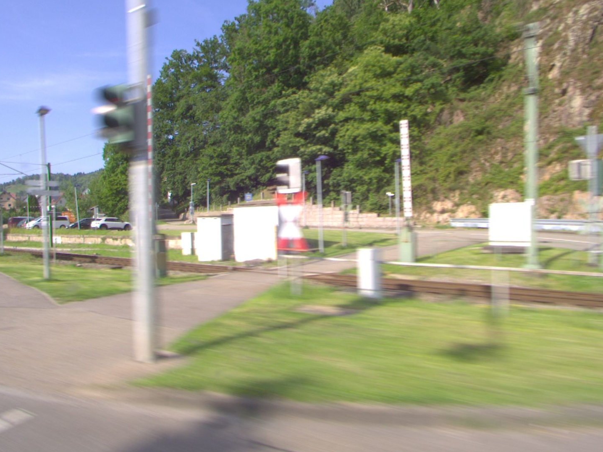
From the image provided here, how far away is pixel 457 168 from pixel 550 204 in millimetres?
8993

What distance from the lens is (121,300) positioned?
29.2ft

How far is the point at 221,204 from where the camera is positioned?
229 ft

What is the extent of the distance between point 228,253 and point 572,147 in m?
27.0

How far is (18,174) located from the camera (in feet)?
112

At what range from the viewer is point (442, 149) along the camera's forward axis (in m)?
40.1

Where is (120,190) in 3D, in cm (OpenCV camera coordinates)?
(-3160, -597, 7023)

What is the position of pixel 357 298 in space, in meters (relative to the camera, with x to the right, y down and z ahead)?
(1.09, 1.38, 8.25)

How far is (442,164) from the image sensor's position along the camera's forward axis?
127 ft

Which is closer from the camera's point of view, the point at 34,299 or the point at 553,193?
the point at 34,299

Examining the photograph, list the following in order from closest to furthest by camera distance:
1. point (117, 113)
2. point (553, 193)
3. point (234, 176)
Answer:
point (117, 113)
point (553, 193)
point (234, 176)

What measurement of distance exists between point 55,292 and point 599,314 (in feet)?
36.9

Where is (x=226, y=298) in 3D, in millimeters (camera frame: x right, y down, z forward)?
(-1730, 1616, 9457)

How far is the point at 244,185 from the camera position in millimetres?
62072

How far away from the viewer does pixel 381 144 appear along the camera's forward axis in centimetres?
4064

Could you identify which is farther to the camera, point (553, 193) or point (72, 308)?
point (553, 193)

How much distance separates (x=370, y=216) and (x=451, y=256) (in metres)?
22.0

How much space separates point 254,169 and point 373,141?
1685 centimetres

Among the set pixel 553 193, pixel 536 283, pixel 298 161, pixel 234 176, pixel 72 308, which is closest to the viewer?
pixel 72 308

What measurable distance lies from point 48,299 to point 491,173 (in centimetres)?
3629

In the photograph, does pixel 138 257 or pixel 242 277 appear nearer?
pixel 138 257

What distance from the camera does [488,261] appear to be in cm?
1537

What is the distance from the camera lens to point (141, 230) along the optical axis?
452 centimetres
